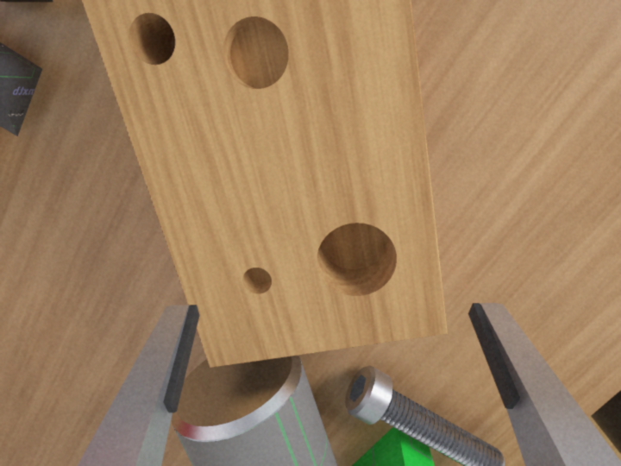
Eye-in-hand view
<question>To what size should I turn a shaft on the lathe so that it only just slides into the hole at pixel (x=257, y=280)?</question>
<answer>1.4 cm</answer>
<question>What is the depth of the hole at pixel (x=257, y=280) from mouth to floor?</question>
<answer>1.1 cm</answer>
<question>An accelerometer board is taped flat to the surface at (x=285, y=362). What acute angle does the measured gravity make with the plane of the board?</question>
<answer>0 degrees</answer>
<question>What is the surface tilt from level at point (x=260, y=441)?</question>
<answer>25 degrees</answer>
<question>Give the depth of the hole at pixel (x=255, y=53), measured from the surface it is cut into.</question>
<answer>1.2 cm</answer>
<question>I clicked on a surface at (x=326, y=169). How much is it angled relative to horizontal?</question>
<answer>0 degrees</answer>
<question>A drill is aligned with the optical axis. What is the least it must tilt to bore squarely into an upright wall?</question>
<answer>70 degrees</answer>
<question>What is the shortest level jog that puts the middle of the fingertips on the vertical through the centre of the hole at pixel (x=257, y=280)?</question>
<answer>4.2 cm</answer>
